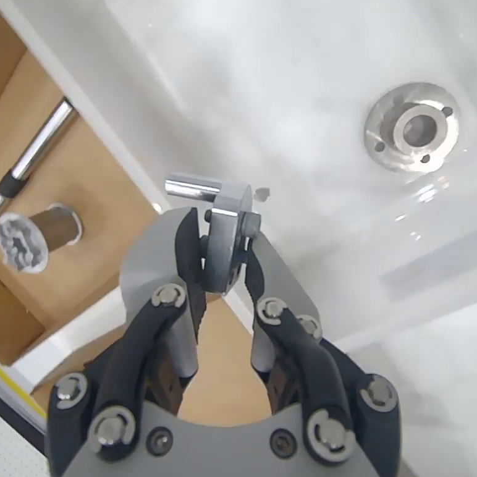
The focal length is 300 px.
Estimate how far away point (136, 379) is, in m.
0.07
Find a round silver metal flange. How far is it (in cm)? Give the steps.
Position in the image: (411, 132)
Edge pixels: (364, 126), (458, 128)
Span in the image = √((458 - 364)² + (128 - 126)²) = 94 px
Actual span ≈ 5.8 cm
Depth = focal length × actual span / span in the image = 300 × 5.8 / 94 = 18.5 cm
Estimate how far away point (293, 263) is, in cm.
24.6
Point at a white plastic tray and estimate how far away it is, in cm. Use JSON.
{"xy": [238, 46], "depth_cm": 19.8}
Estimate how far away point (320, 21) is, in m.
0.18
